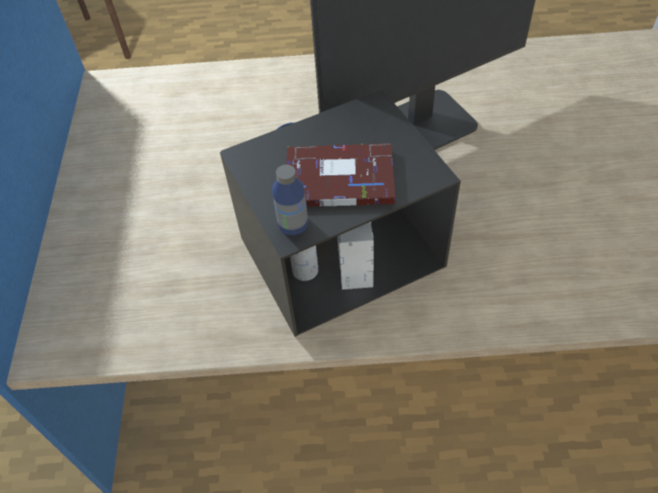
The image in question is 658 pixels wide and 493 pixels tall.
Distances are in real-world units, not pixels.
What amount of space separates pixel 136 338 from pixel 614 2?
104.47 inches

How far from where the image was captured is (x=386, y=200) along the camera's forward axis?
115.6 centimetres

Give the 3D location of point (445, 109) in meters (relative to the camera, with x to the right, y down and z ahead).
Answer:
(0.287, -0.337, 1.664)

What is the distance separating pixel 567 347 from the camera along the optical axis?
1293 mm

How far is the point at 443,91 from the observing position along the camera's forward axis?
1704 mm

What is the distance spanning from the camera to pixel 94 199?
1557mm

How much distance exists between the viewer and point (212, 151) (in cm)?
163.1

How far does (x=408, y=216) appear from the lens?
146.8cm

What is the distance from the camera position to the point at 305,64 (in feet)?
5.93

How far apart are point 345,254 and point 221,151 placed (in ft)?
0.99

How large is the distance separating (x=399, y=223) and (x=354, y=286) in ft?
0.64

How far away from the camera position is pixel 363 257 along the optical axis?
1.28 m

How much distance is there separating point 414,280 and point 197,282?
0.45 m

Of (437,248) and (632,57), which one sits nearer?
(437,248)

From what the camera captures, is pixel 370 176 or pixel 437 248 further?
pixel 437 248

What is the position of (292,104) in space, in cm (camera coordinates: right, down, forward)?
(-9.3, -36.1, 171.7)

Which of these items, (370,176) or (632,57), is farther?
(632,57)

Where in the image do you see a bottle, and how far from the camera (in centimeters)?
(289,201), 106.3 centimeters
